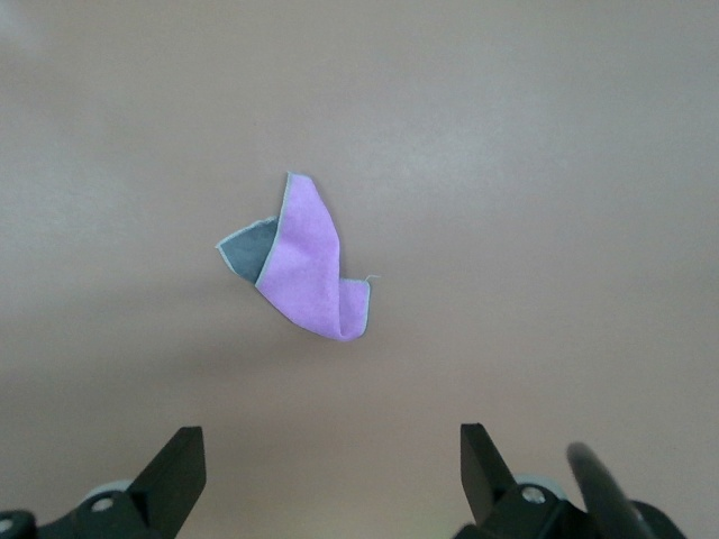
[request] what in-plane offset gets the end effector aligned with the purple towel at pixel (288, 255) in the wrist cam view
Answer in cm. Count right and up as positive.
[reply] (-8.6, 3.1)
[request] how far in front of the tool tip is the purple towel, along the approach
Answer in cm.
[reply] 44.0
